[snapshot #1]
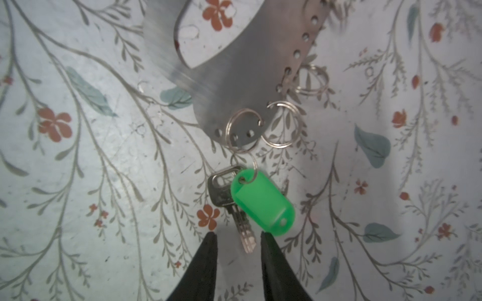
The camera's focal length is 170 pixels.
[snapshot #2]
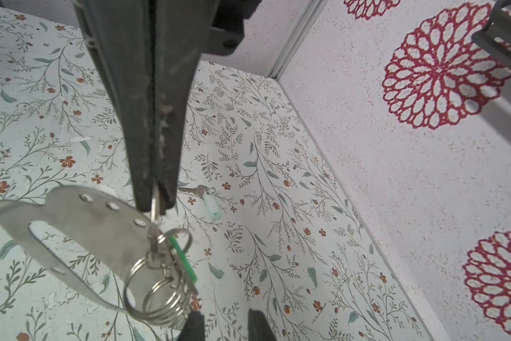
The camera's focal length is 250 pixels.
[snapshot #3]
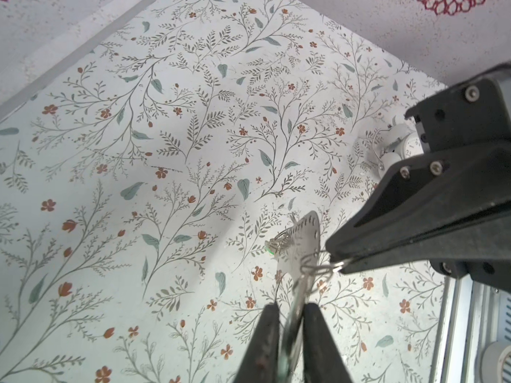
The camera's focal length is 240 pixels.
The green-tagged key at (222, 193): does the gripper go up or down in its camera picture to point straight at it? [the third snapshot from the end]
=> Move the hand up.
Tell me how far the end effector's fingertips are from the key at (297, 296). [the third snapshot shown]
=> 1.1 cm from the fingertips.
